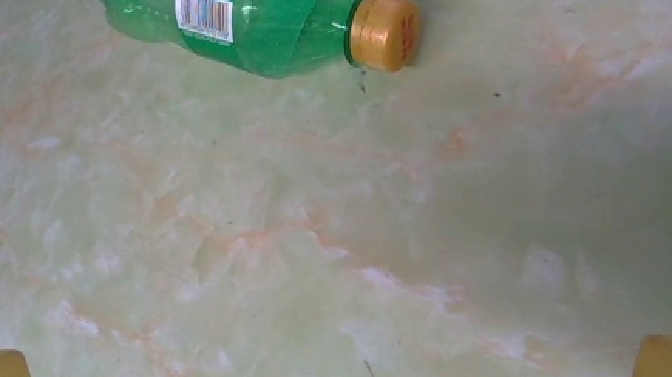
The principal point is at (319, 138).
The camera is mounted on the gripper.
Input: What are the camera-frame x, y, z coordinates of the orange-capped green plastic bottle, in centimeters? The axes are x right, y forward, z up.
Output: (-2.5, 23.6, 5.3)
